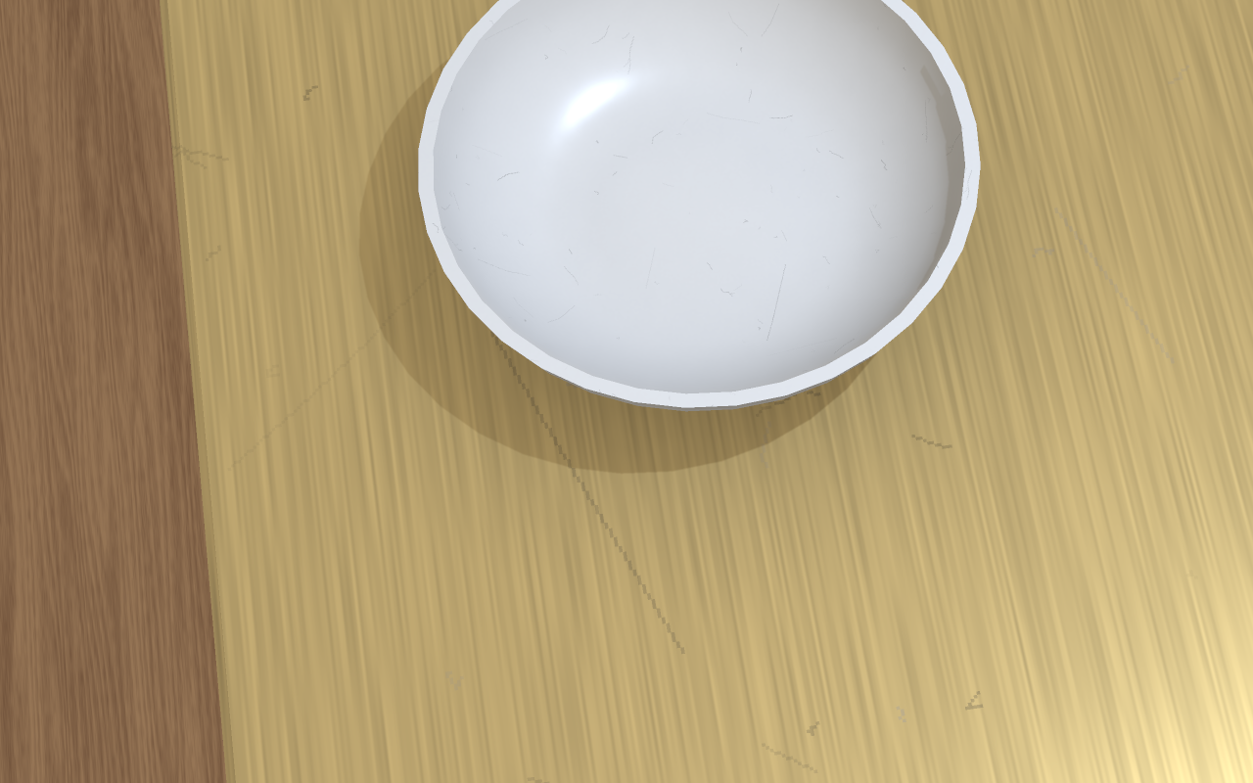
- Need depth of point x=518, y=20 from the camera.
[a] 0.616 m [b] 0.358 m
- [a]
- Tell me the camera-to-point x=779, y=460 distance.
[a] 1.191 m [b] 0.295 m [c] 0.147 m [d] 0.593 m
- [d]
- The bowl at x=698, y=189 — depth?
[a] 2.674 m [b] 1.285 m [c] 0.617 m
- [c]
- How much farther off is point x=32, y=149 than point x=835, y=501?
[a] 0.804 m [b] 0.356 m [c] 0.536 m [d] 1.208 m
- [a]
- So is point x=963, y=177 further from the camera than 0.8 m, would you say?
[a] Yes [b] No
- [b]
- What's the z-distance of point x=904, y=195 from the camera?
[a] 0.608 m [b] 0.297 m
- [a]
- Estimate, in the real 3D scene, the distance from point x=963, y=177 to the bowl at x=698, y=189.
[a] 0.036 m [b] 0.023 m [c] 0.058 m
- [c]
